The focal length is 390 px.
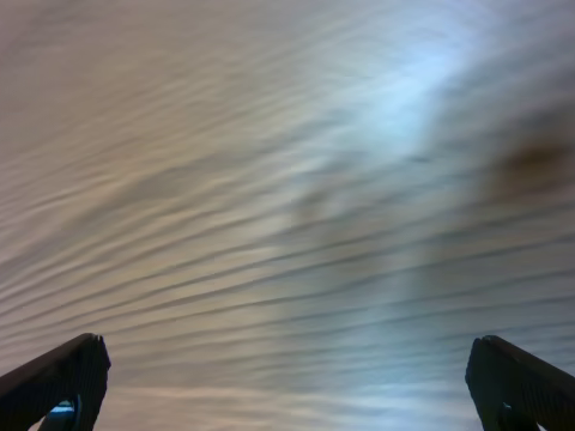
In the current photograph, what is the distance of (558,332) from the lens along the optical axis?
0.142 m

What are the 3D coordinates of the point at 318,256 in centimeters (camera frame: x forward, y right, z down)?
(17.4, 1.4, 1.8)

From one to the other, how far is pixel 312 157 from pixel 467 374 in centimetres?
9.9

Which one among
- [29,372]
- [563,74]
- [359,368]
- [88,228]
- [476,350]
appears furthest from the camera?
[88,228]

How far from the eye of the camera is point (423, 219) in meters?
0.152

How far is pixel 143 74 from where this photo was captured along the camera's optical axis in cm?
18.9

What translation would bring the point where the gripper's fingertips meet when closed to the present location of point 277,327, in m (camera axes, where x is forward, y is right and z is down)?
(0.096, -0.005, 0.020)

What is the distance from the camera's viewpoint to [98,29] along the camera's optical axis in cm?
19.4

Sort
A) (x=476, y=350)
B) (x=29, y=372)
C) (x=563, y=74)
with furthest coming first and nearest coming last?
(x=563, y=74), (x=476, y=350), (x=29, y=372)

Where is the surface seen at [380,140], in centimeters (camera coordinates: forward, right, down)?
(15.2, 3.6, -2.9)

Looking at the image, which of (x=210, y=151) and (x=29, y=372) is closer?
(x=29, y=372)

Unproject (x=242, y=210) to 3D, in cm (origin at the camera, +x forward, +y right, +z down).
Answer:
(18.4, -2.1, -0.3)

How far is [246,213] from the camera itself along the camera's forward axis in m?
0.183

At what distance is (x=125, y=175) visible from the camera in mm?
208

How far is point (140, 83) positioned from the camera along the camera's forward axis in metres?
0.191

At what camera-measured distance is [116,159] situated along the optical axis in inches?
8.18

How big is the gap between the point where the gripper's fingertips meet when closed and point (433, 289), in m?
0.085

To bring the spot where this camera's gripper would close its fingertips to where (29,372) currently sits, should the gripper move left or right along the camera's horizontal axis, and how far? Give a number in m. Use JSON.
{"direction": "left", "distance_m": 0.047}

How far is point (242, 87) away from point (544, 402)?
5.91 inches

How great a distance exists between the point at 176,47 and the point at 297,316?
0.452 feet

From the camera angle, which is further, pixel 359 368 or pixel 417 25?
pixel 359 368

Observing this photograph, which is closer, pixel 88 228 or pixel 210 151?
pixel 210 151

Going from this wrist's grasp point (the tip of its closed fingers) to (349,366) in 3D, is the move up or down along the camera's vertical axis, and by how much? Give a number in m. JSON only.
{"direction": "down", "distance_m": 0.036}

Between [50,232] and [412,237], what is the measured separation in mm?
217

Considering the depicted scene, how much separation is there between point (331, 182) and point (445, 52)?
0.209 ft

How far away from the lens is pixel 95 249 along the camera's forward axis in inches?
9.03

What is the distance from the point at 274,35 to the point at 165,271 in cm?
13.2
